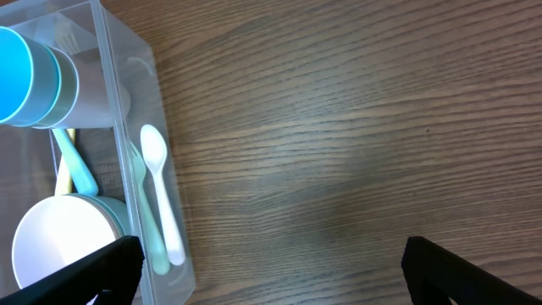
in gripper frame, up/down to the container @ [57, 21]?
Answer:
Roughly 7.6 centimeters up.
Identify whether the container @ [57, 21] is left or right of the gripper in the image.
Answer:
My answer: left.
Would you say the white spoon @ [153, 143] is less than 40 centimeters from the gripper's fingertips?
Answer:
Yes.
How far must the end effector move forward until its tips are level with the container @ [57, 21]?
Answer:
Close to 21.9 centimeters.
